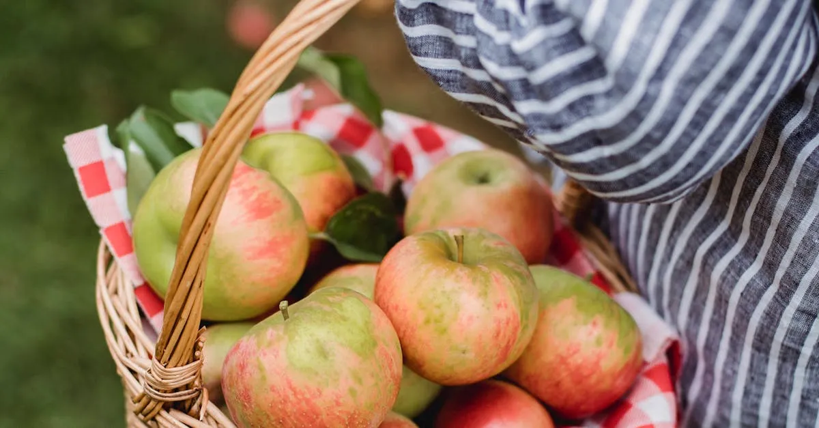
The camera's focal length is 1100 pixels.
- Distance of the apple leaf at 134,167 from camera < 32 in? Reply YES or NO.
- YES
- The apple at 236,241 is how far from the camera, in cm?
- 46.2 cm
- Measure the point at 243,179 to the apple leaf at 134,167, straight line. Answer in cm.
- 7.4 cm
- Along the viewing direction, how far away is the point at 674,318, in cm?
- 50.8 cm
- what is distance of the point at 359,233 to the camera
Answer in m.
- 0.515 m
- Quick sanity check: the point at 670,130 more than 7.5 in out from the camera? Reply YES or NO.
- YES
